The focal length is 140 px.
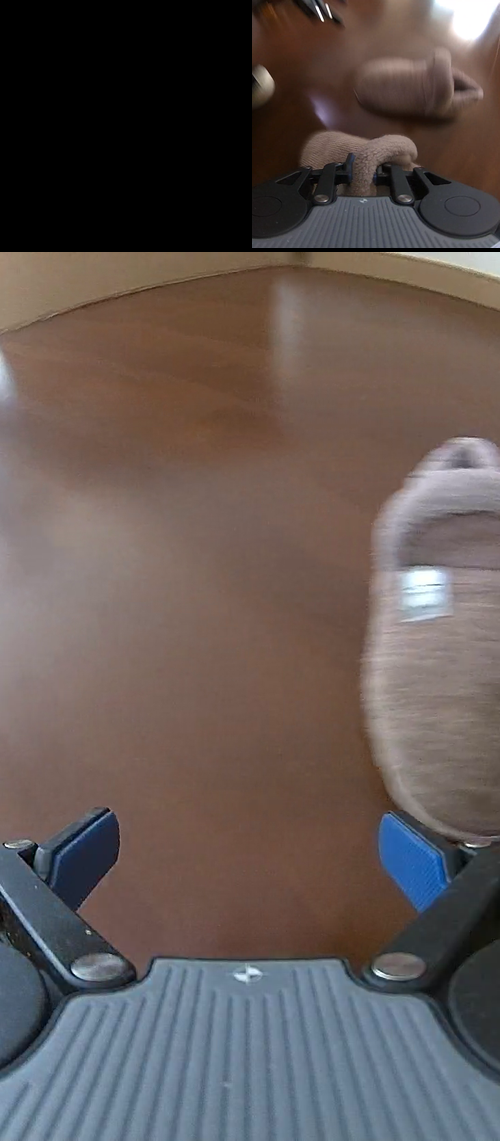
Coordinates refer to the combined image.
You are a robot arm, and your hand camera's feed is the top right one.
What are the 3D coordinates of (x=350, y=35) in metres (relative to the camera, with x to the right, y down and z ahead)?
(-0.074, -0.277, 0.374)

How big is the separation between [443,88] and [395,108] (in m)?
0.11

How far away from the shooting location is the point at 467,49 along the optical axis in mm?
393

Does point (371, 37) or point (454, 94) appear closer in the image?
point (454, 94)

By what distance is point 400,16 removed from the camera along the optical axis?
16.38 inches

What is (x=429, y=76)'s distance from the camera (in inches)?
9.34

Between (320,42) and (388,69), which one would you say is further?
(320,42)

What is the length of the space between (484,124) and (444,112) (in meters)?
0.16

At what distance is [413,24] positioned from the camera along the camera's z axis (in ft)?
1.33

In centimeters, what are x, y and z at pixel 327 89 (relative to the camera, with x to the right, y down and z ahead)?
(-11.5, -8.3, 31.9)

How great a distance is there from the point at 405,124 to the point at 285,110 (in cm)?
29.4

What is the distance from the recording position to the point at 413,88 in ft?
0.87

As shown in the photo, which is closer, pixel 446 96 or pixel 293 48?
pixel 446 96

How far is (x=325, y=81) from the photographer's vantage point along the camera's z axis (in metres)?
0.33

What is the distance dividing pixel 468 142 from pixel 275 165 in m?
0.47

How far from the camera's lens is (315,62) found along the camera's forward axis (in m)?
0.34

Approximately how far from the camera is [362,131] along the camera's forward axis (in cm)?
29.4
